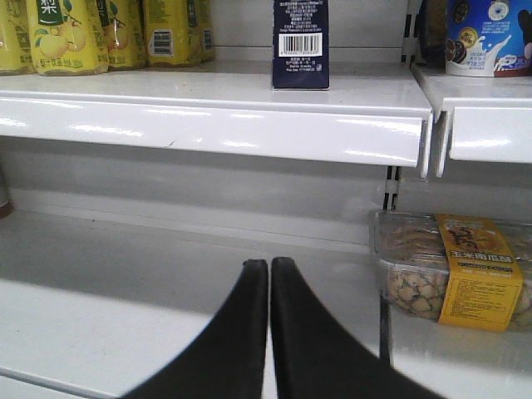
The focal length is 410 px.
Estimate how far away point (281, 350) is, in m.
0.088
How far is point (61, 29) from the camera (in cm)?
37.7
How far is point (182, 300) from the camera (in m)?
0.552
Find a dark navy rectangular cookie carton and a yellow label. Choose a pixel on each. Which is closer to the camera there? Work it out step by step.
Dark navy rectangular cookie carton: at (300, 20), depth ≈ 28.3 cm
Yellow label: at (485, 284), depth ≈ 44.1 cm
Compare the depths: 28.3 < 44.1
Closer to the camera: dark navy rectangular cookie carton
